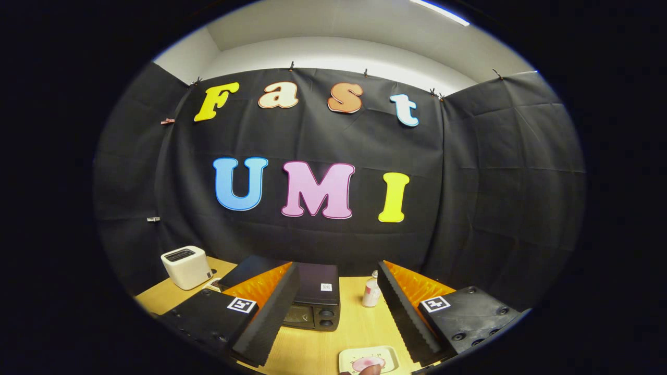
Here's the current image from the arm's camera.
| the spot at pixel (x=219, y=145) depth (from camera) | 74.4 cm. |
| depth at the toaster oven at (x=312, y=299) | 32.4 cm. |
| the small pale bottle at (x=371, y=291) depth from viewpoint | 47.8 cm. |
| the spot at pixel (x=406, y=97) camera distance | 88.6 cm. |
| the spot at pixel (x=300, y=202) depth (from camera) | 82.0 cm. |
